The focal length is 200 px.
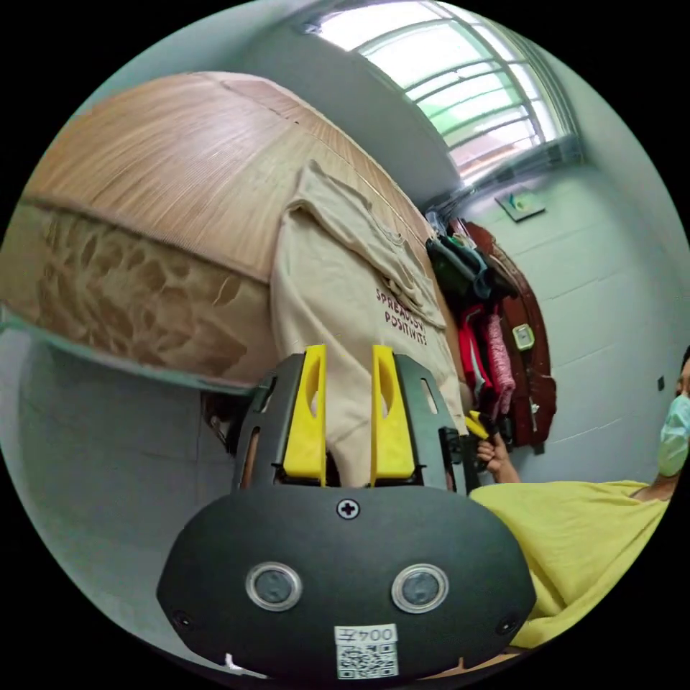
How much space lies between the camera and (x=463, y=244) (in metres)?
1.249

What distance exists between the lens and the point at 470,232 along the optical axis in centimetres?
187.2

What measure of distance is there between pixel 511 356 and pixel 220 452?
1.873m

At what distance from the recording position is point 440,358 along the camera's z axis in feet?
2.021

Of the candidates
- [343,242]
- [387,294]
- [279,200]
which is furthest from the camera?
[387,294]

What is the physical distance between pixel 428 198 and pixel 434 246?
1.773 metres

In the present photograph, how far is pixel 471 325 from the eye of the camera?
3.709 feet

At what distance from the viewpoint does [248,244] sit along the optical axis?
223mm

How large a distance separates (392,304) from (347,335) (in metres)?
0.208

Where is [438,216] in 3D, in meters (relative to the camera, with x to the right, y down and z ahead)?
(1.145, -1.685, 2.060)

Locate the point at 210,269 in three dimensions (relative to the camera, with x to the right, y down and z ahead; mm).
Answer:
(-151, -91, 185)

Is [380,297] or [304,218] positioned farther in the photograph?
[380,297]

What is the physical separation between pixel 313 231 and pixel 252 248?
13.9cm

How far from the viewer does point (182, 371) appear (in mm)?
244

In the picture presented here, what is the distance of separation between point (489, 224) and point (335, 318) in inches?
106.16

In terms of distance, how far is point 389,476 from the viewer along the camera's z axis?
0.198ft

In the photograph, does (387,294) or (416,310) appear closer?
(387,294)

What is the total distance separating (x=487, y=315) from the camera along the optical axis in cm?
112.9

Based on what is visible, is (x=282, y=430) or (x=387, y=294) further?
(x=387, y=294)

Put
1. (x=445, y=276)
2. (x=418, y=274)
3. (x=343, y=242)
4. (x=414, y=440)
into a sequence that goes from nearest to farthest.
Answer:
(x=414, y=440), (x=343, y=242), (x=418, y=274), (x=445, y=276)

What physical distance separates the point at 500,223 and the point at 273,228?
8.833ft

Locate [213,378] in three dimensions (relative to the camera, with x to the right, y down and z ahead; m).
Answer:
(-0.214, 0.043, 0.284)

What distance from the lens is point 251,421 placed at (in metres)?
0.075
